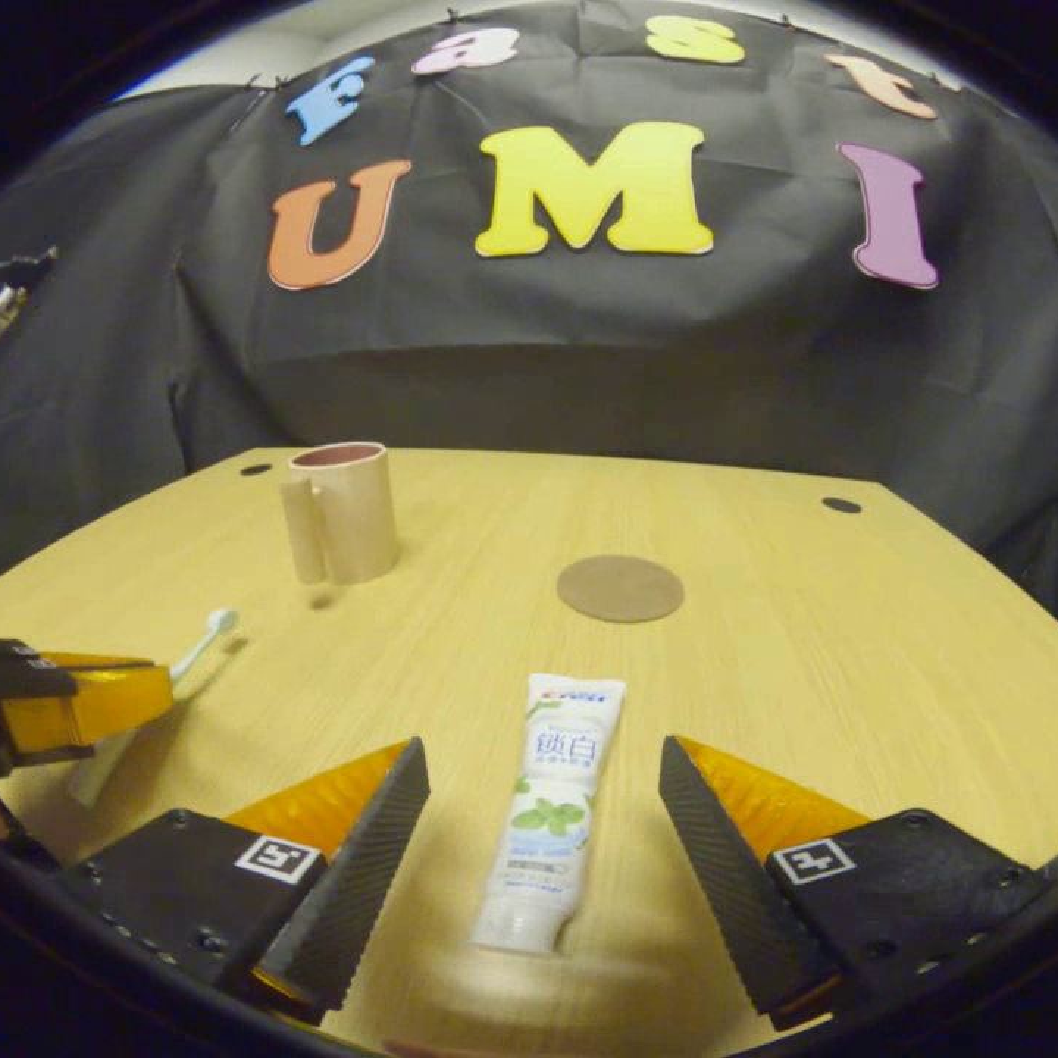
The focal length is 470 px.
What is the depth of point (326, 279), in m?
0.622
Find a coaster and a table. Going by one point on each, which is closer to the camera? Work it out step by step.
Coaster: pixel (619, 587), depth ~ 33.2 cm
Table: pixel (858, 663), depth ~ 23.9 cm
Comparison: 23.9 < 33.2
Answer: table
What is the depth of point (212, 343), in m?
0.692
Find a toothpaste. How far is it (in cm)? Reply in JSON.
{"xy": [551, 810], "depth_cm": 14.5}
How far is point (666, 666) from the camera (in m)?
0.252
